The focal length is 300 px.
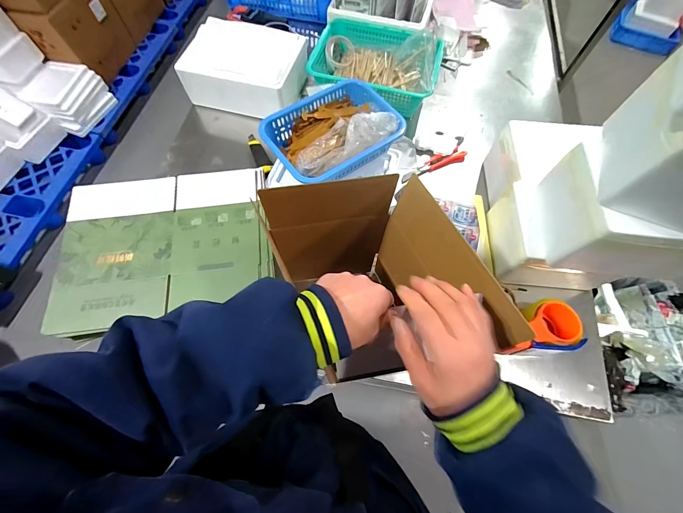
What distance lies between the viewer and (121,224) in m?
0.666

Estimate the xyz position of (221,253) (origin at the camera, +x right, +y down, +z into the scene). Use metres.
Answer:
(-0.253, -0.007, 0.640)

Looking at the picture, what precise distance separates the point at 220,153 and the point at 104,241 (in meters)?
0.337

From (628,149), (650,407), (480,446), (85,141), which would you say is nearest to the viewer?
(480,446)

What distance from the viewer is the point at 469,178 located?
794 mm

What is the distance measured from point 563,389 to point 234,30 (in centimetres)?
116.6

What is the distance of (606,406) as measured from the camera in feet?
1.878

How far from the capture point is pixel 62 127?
5.081ft

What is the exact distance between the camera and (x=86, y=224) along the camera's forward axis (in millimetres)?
659

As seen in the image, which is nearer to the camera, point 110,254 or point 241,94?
point 110,254

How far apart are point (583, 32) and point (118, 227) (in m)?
2.826

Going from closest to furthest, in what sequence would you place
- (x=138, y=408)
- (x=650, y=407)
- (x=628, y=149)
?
(x=138, y=408) < (x=628, y=149) < (x=650, y=407)

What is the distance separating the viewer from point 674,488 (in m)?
1.101

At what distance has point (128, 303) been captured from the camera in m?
0.599

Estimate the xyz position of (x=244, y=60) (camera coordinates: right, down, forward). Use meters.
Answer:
(-0.254, -0.513, 0.798)

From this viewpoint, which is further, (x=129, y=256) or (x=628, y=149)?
(x=129, y=256)

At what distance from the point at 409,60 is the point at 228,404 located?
3.157ft

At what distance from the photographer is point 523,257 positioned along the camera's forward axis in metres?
0.575

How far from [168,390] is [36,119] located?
2057 mm

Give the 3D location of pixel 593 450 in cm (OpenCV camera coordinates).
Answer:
(88.1, 67.8, 106.4)

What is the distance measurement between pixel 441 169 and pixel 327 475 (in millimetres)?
722

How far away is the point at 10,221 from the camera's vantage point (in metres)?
1.417
